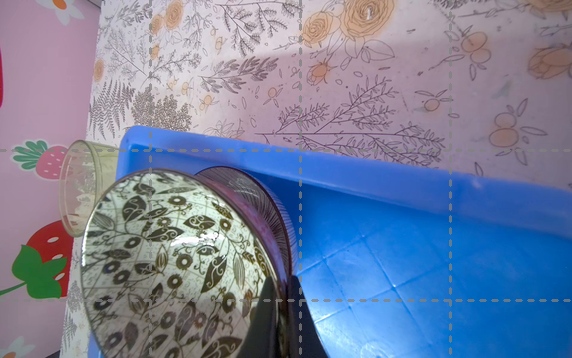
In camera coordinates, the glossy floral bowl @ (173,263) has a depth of 13.7 centimeters.
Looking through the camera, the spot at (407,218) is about 13.8 centimeters away.
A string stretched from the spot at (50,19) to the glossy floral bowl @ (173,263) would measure 54.2 centimeters.
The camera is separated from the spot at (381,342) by 14.2 centimeters.
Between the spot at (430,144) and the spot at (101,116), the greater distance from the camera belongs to the spot at (101,116).
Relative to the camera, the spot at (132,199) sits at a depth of 11.1 centimeters.
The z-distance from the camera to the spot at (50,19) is 37.4 centimeters.
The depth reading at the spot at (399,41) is 15.1 centimeters.
